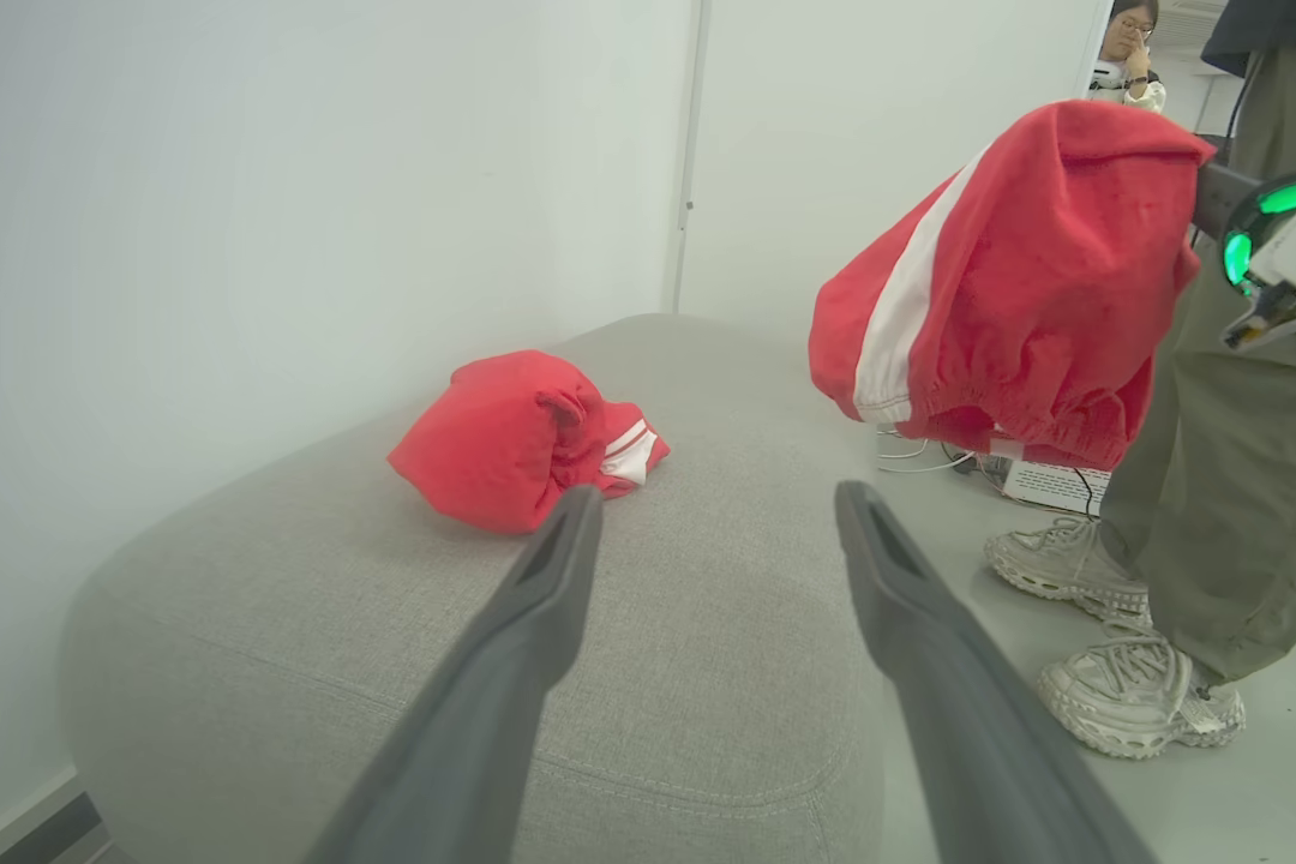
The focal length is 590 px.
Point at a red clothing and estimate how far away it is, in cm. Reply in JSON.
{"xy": [993, 319], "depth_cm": 26.0}
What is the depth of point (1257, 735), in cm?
79.1
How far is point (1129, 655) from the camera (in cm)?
76.3
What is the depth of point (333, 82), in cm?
57.7
